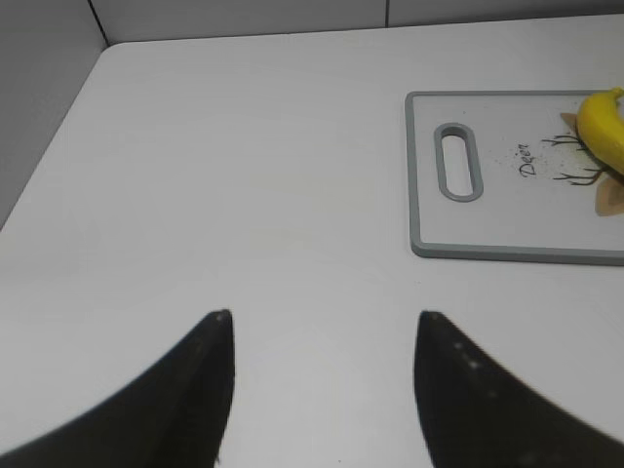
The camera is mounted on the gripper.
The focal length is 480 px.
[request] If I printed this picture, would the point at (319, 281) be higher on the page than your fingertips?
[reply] yes
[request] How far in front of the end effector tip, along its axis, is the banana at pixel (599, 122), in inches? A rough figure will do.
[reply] 14 in
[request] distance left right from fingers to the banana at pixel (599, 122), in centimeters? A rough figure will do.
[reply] right 26 cm
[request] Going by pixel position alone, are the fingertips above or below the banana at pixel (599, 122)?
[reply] below
